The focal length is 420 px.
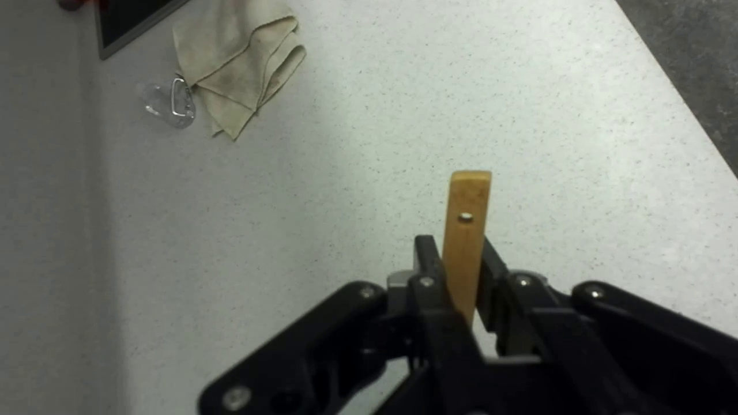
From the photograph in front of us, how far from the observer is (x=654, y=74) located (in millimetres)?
312

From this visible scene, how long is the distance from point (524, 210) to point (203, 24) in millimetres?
432

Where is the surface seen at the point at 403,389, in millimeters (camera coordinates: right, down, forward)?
(7, 38, 88)

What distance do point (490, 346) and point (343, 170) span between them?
199 millimetres

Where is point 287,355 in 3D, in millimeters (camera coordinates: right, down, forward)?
(-19, 33, 95)

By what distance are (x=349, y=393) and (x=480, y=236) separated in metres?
0.063

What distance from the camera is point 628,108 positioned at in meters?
0.314

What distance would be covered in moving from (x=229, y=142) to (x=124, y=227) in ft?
0.555

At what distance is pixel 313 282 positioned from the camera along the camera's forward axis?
387 millimetres

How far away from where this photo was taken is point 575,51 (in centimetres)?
33.8

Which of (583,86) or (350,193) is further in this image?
(350,193)

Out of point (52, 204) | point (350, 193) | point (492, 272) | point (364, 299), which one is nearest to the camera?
point (364, 299)

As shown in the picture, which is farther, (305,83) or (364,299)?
(305,83)

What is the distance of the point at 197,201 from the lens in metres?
0.464

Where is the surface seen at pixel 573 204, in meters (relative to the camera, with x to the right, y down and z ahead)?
(0.151, -0.003, 0.314)

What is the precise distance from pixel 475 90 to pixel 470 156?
5.9cm

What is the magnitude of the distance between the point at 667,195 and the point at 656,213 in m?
0.015

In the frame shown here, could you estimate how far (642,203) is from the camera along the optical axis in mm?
297

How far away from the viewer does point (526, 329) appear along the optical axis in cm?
10.4

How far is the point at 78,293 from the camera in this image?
48.2 centimetres

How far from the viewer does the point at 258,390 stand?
85mm

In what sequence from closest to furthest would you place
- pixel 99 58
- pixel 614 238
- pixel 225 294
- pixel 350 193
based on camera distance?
pixel 614 238 < pixel 350 193 < pixel 225 294 < pixel 99 58

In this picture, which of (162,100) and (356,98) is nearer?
(356,98)
